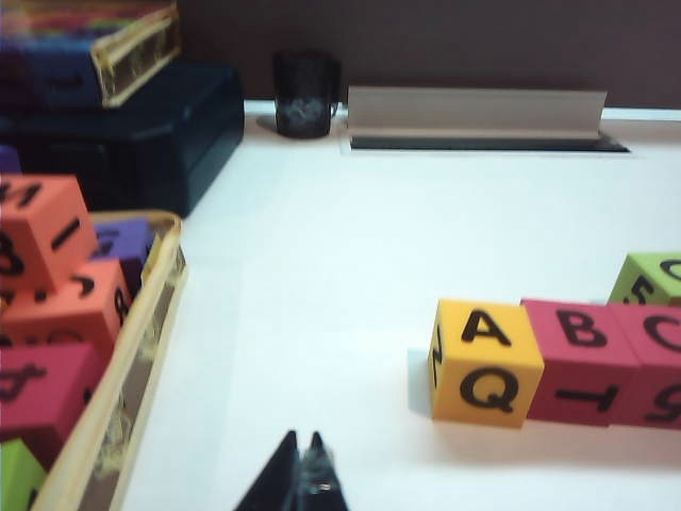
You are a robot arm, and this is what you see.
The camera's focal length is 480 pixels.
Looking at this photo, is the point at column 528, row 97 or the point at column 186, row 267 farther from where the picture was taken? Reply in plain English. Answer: The point at column 528, row 97 lies farther out.
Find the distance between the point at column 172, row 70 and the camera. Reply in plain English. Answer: Close to 22.1 inches.
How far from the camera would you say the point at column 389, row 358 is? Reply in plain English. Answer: It's about 12.4 inches away.
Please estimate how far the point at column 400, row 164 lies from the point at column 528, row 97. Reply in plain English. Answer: My estimate is 9.7 inches.
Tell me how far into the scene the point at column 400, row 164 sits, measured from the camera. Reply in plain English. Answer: Around 23.2 inches.
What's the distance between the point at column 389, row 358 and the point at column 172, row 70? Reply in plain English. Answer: It comes to 17.3 inches.
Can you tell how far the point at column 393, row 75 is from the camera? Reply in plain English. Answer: The depth is 27.1 inches.
